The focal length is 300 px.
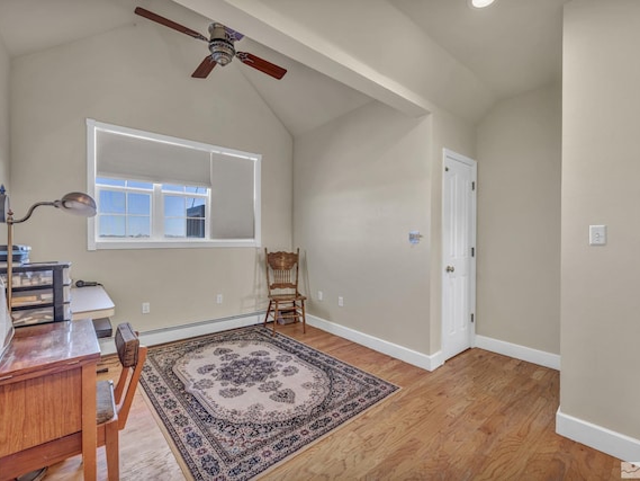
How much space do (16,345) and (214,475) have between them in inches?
44.3

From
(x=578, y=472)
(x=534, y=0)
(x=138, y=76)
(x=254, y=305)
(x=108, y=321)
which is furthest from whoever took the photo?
(x=254, y=305)

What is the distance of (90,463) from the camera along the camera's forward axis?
1.15 metres

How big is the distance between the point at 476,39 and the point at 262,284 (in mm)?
3605

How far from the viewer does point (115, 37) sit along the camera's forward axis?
3243mm

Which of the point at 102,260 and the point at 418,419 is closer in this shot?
the point at 418,419

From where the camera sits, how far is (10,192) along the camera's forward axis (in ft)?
9.16

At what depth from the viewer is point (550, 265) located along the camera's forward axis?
284 centimetres

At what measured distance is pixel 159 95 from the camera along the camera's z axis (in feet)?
11.5

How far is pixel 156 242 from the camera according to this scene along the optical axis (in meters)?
3.55

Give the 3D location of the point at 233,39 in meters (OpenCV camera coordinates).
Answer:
(-0.75, -1.75, 2.69)

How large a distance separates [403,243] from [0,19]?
366cm

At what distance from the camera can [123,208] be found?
346 centimetres

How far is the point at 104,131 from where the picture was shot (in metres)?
3.27

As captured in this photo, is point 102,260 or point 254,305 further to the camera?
point 254,305

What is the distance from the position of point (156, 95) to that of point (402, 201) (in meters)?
2.98

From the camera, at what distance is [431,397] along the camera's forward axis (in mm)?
2385

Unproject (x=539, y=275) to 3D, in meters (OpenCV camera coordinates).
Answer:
(2.16, 0.34, 2.93)

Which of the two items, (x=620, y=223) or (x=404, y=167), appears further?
(x=404, y=167)

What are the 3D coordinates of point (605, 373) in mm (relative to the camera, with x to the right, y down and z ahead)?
(1687, 783, 1741)

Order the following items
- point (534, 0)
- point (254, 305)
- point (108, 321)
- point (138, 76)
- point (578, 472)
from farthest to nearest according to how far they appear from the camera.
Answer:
point (254, 305) → point (138, 76) → point (108, 321) → point (534, 0) → point (578, 472)

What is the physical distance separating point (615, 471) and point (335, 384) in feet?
5.78

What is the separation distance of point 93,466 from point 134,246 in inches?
105
